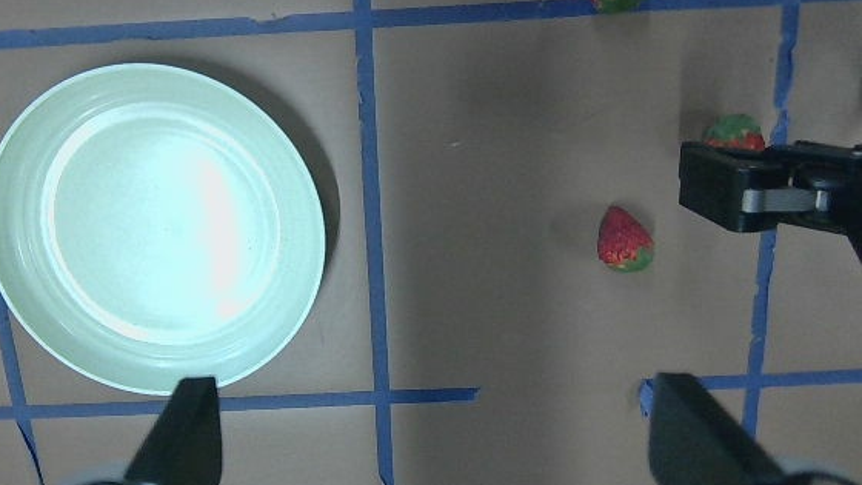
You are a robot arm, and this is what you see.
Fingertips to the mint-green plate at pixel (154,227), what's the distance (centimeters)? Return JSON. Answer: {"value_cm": 31.4}
